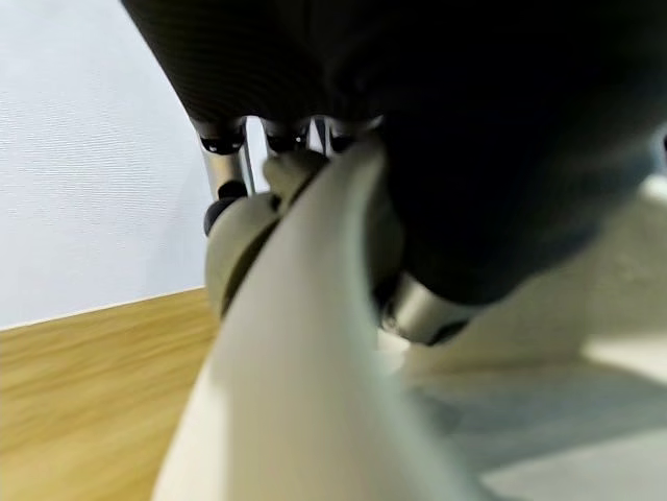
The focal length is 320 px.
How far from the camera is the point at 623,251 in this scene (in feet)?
0.33

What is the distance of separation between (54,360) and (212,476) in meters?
0.09

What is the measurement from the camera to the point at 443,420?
4.26 inches

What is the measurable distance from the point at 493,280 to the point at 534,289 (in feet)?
0.25

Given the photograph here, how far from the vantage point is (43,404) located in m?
0.10

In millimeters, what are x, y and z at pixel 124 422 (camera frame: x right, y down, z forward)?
(-64, 45, 96)

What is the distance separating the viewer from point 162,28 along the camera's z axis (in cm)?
6.1

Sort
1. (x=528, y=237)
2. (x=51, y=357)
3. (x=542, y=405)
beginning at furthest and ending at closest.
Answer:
(x=542, y=405) → (x=51, y=357) → (x=528, y=237)

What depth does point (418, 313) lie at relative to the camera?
6.8 centimetres

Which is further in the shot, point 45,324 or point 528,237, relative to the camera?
point 45,324

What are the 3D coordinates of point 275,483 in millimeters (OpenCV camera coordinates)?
(-12, 40, 60)

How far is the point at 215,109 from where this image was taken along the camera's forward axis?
3.29 inches

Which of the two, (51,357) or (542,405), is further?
(542,405)

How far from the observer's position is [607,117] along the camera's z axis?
0.134ft

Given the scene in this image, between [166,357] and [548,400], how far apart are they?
149 mm

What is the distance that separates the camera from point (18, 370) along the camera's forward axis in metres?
0.10

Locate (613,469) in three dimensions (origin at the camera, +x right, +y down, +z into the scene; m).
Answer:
(0.094, 0.069, 0.112)

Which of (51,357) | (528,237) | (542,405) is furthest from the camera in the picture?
(542,405)

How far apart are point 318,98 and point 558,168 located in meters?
0.06

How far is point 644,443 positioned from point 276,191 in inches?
5.94

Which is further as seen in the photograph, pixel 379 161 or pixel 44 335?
pixel 44 335

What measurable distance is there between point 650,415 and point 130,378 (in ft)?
0.60

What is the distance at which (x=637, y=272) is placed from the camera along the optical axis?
10.6 cm
